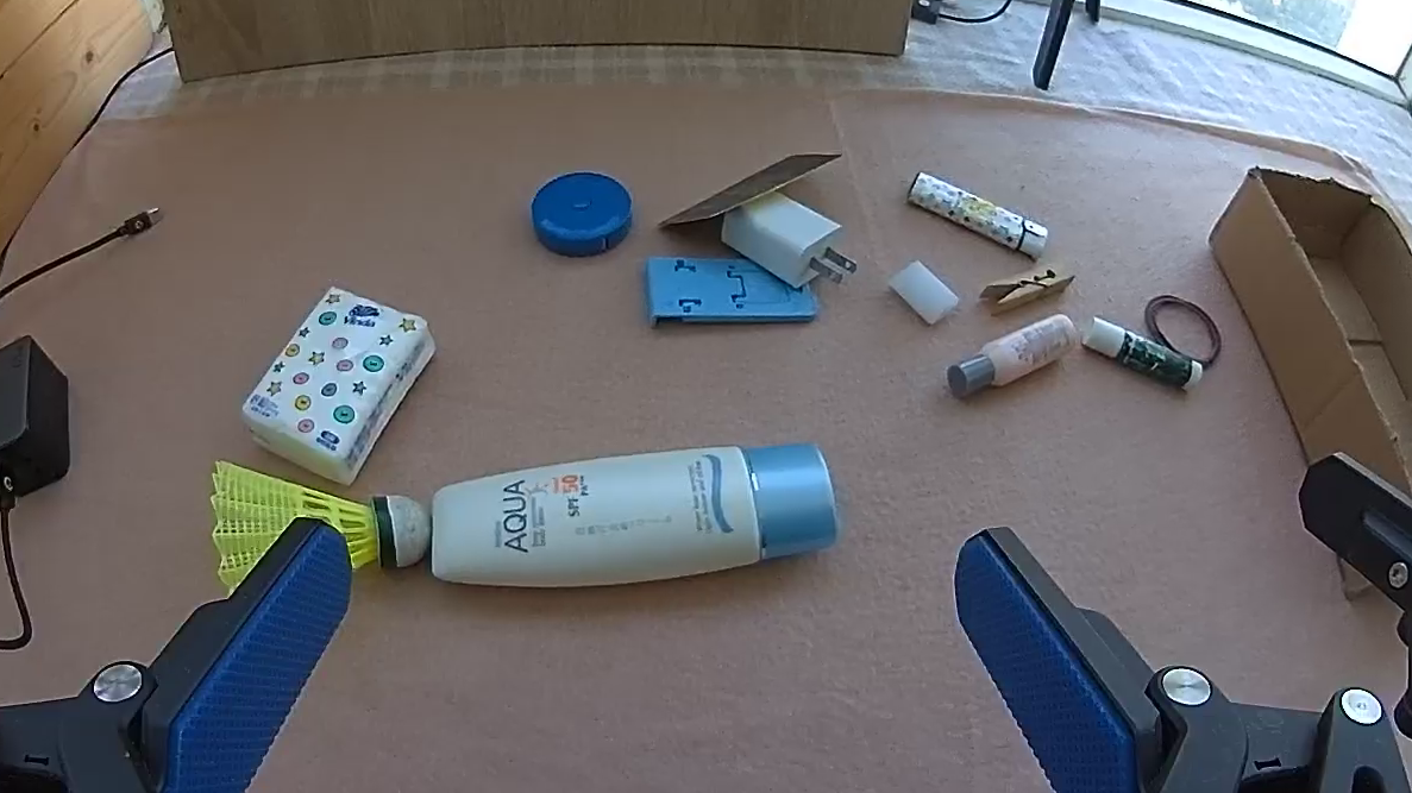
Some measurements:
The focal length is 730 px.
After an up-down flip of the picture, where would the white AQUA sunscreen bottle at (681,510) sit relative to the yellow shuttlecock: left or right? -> right
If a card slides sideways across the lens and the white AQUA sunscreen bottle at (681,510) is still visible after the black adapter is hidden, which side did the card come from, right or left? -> left
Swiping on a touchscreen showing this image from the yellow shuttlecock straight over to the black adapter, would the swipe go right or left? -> left
